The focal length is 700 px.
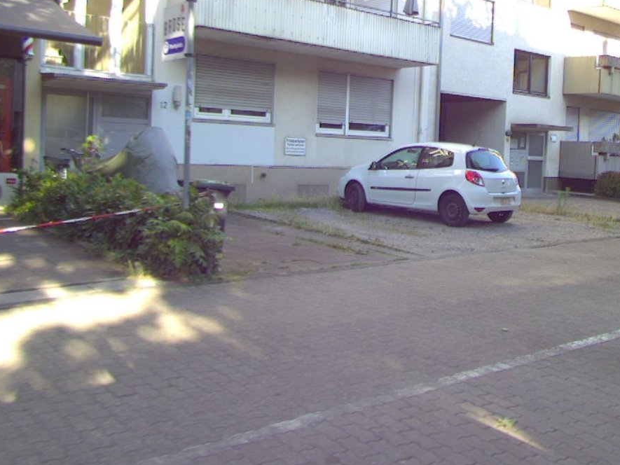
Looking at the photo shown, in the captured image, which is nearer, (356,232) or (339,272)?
(339,272)

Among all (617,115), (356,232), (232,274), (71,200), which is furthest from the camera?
(617,115)

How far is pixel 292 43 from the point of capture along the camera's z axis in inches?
593

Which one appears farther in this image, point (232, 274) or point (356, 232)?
point (356, 232)

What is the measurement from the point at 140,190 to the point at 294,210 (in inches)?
234

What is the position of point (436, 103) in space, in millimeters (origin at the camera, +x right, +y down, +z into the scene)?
(3563, -3444, 19022)

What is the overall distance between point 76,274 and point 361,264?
313 cm

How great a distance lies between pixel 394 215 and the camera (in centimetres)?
1368

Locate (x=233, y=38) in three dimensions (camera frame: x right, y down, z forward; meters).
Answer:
(-1.62, -4.00, 14.74)

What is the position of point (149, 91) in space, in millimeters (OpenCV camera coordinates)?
(-3227, -2767, 14186)

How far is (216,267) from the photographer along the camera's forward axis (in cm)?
755

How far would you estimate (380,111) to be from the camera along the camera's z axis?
17.9 m

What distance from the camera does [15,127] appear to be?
12708mm

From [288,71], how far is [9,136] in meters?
6.18

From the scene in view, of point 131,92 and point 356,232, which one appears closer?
point 356,232

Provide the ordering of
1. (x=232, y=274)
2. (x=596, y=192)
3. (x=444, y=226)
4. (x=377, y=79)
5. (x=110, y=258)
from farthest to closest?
(x=596, y=192) → (x=377, y=79) → (x=444, y=226) → (x=110, y=258) → (x=232, y=274)

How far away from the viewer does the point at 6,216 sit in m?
11.3

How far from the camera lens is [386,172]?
1378 centimetres

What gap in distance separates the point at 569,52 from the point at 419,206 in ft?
41.9

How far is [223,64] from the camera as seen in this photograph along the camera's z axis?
1509 centimetres

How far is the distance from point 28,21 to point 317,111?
8304mm

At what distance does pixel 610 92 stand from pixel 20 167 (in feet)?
63.8

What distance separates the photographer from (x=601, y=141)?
71.5 feet
